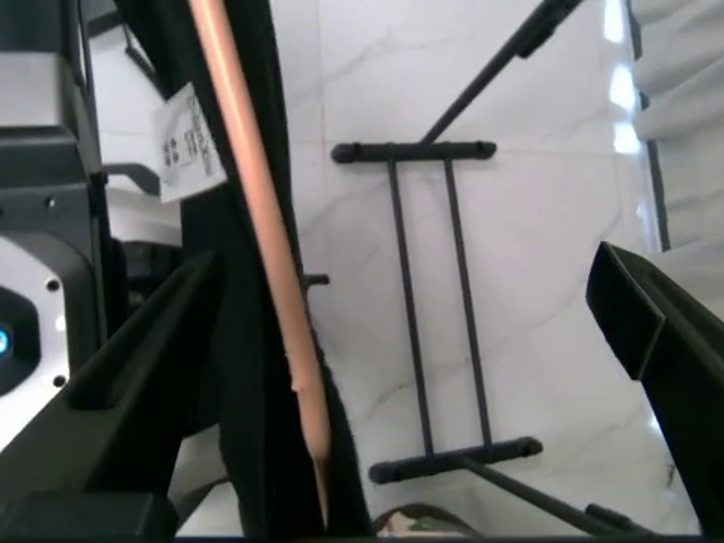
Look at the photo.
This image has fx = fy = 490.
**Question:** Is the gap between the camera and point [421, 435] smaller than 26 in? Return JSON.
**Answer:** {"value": false}

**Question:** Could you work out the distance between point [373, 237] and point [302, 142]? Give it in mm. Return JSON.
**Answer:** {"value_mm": 270}

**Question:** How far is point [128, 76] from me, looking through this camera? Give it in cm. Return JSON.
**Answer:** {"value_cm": 102.7}

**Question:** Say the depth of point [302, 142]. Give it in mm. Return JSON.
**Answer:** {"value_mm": 1118}

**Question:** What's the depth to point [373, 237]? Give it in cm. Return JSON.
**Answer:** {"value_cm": 112.5}

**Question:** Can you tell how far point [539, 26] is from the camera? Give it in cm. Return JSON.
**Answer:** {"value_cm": 68.1}

